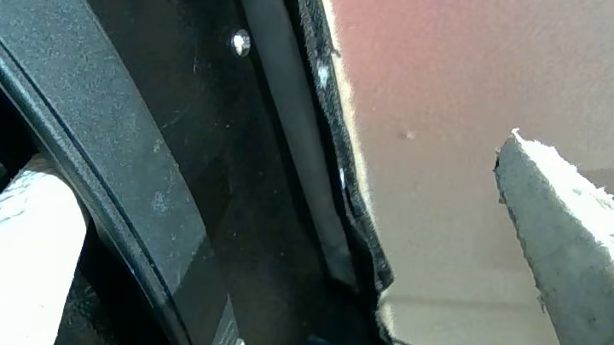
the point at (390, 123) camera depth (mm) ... 477
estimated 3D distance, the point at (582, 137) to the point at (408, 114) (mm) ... 126
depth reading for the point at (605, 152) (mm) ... 404
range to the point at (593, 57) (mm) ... 370
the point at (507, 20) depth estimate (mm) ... 384
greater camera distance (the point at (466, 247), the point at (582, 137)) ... point at (466, 247)
